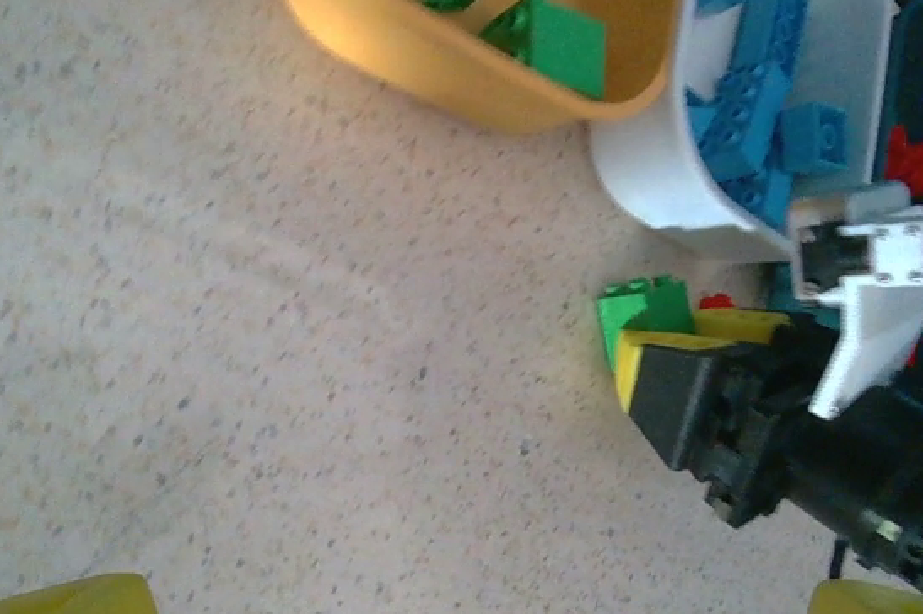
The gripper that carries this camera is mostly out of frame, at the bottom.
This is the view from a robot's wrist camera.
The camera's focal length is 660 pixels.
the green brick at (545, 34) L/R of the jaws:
right
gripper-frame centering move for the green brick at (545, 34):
2 cm to the right and 7 cm up
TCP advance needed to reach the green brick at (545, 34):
21 cm
